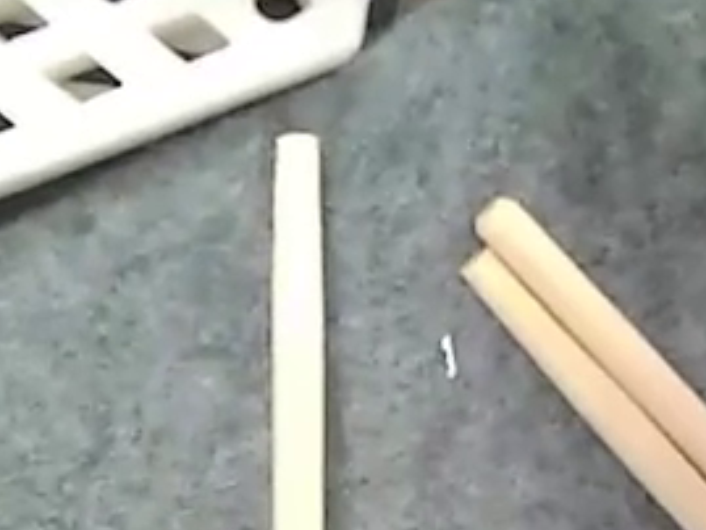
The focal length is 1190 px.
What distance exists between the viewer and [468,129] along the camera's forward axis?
13.8 centimetres

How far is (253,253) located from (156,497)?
31 millimetres

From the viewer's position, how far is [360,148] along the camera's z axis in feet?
0.449

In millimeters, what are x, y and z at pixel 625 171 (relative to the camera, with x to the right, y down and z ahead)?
(32, -11, 140)

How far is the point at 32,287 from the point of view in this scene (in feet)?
0.444

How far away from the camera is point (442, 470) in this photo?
14.4 cm

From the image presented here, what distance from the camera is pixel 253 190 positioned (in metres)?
0.136

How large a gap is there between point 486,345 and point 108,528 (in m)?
0.050

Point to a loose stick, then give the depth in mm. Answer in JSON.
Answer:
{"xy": [297, 389], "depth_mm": 137}

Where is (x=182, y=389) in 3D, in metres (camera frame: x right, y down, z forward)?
(-0.020, 0.015, 0.139)

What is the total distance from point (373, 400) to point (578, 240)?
31 millimetres

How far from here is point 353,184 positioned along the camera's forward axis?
137 millimetres

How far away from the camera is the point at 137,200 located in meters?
0.135

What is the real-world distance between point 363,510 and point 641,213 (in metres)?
0.048

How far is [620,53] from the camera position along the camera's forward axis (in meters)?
0.138
